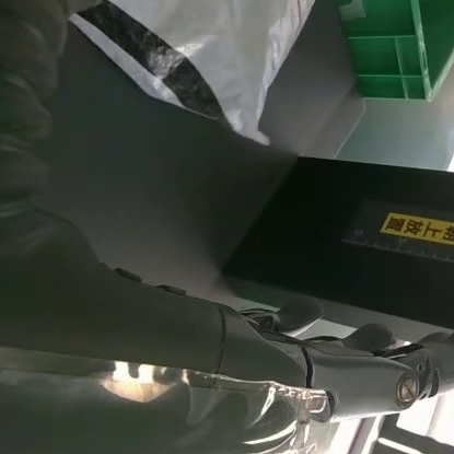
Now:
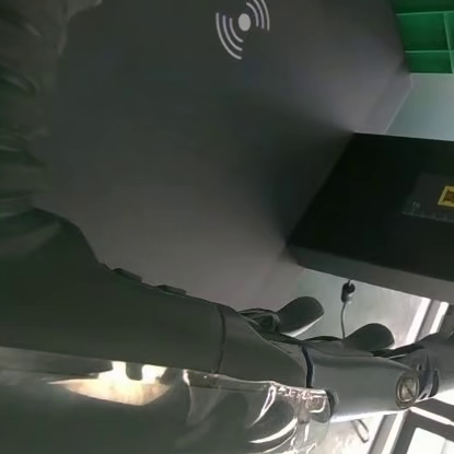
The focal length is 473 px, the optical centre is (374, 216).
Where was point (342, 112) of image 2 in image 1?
[288, 135]
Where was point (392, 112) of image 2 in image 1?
[343, 136]
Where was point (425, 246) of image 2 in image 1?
[364, 276]
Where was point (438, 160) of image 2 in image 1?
[383, 186]
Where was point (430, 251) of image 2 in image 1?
[370, 281]
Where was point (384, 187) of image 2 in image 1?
[326, 214]
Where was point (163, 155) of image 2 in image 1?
[70, 177]
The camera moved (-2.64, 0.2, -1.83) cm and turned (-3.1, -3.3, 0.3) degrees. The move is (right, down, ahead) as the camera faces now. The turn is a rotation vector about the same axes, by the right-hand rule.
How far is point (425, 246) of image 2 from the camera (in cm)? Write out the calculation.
Same point in image 1: (364, 276)
Lens distortion: small
With the camera's turn undone = (364, 276) rotated by (3.1, 3.3, -0.3) degrees = (391, 250)
Parallax in x = 391 − 425 = -34 px
Pixels from centre = 391 − 374 = 17 px
Depth = (focal length × move right − pixels from centre × move ahead) ÷ parallax = (473 × (-2.64) − 17 × (-1.83)) ÷ (-34) = (-1248.72 − (-31.11)) ÷ (-34) = -1217.61 ÷ (-34) = 35.8 cm
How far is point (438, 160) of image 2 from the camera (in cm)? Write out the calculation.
Same point in image 1: (383, 186)
Lens distortion: small
With the camera's turn undone = (383, 186) rotated by (3.1, 3.3, -0.3) degrees = (410, 160)
Parallax in x = 410 − 438 = -28 px
Pixels from centre = 410 − 374 = 36 px
Depth = (focal length × move right − pixels from centre × move ahead) ÷ parallax = (473 × (-2.64) − 36 × (-1.83)) ÷ (-28) = (-1248.72 − (-65.88)) ÷ (-28) = -1182.84 ÷ (-28) = 42.2 cm
